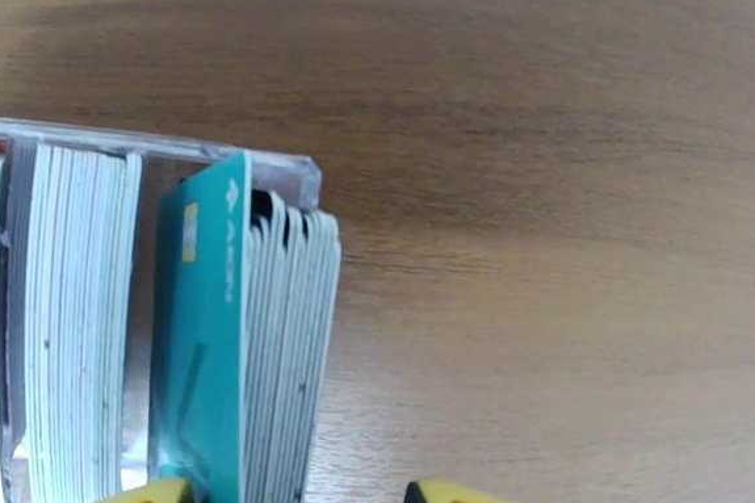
* **end effector tip to the teal credit card distance:** 5.2cm
